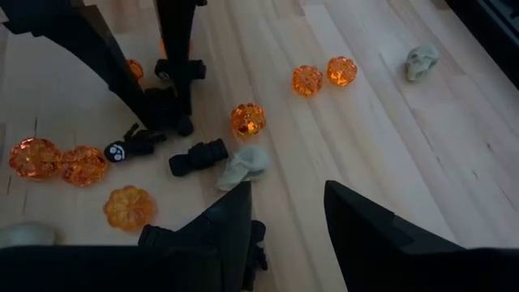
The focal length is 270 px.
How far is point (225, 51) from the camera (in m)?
0.21
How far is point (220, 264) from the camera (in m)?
0.06
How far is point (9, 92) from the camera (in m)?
0.17
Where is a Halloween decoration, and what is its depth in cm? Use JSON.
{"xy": [35, 158], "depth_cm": 14.3}
